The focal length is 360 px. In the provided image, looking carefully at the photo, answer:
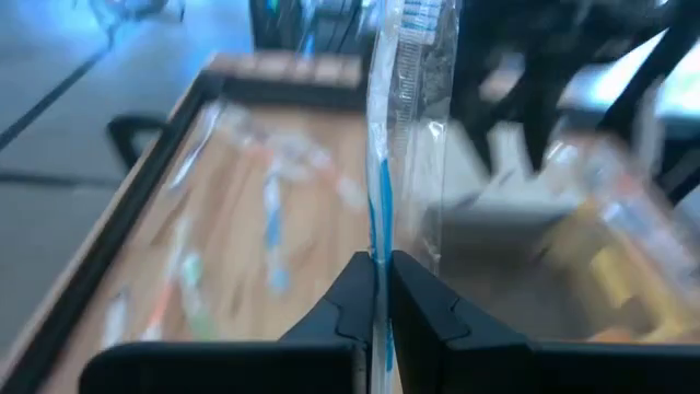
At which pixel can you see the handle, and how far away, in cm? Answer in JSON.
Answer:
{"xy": [382, 257], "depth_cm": 9.7}

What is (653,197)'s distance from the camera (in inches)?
20.99

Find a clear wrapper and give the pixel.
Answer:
(382, 208)

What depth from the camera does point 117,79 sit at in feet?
7.246

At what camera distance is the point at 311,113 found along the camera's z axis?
2.010 feet

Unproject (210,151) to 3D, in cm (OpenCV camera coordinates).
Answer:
(-21.0, -7.2, 52.5)

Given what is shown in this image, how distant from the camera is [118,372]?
0.034 metres

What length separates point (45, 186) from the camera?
1.572 meters

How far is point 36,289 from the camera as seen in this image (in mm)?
1251

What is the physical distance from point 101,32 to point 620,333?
3.409 meters

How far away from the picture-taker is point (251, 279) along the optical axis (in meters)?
0.389

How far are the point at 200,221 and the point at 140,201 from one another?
0.082 meters

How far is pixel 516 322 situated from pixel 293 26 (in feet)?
6.191

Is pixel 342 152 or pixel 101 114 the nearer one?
pixel 342 152

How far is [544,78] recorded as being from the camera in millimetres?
214

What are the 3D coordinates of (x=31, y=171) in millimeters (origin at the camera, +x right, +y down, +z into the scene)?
(-1495, -135, 1631)

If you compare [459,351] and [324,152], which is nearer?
[459,351]

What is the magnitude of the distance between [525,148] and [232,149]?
425mm
